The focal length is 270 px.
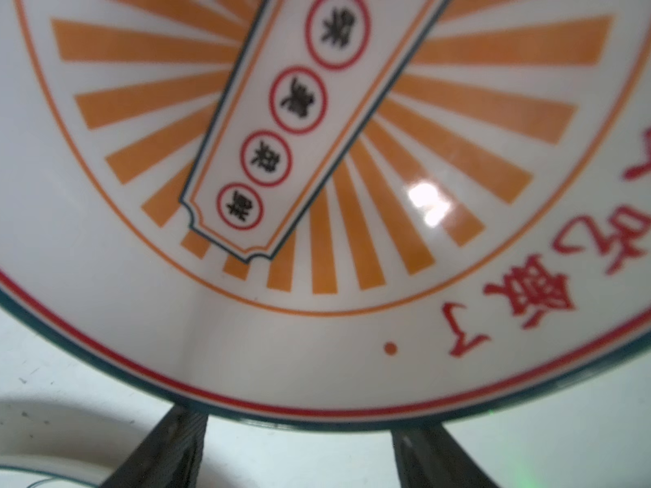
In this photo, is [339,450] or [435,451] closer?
[435,451]

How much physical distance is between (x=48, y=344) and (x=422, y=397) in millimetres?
129

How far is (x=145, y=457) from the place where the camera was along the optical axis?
0.061 metres

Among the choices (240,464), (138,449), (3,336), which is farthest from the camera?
(240,464)

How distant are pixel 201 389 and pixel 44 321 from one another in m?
0.046

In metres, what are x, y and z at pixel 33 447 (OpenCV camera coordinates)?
(-0.147, 0.096, 0.124)

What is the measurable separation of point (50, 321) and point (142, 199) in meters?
0.043

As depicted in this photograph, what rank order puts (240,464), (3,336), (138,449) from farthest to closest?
(240,464) → (3,336) → (138,449)

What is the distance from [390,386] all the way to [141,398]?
0.097m

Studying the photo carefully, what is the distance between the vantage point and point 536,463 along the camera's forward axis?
0.359 ft

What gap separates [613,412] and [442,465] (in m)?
0.067

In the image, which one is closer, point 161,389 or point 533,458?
point 161,389

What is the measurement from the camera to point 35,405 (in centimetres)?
10.9

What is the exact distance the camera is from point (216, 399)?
80 millimetres

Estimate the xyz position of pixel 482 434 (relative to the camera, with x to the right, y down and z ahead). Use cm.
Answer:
(5.4, 6.3, 10.4)

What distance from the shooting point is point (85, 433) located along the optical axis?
0.117 m

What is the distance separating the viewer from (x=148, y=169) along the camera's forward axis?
0.202 ft

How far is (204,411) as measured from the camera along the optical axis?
3.18 inches

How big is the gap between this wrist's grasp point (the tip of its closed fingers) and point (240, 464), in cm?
5.8

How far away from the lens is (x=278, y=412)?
8.2 cm

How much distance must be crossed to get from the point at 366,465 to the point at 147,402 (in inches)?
3.63

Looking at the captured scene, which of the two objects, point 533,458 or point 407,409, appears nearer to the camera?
point 407,409

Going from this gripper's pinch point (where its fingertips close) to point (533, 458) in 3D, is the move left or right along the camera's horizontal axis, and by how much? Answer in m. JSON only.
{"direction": "right", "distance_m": 0.085}

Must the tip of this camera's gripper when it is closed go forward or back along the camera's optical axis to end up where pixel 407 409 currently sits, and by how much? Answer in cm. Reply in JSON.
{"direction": "back", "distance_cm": 1.9}

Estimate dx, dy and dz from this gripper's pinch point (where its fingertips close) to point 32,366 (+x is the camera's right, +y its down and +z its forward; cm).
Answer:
(-10.5, -0.4, 0.3)

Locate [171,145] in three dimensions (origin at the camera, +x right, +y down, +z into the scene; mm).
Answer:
(-36, -22, 61)

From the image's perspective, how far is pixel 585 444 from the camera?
10.3cm
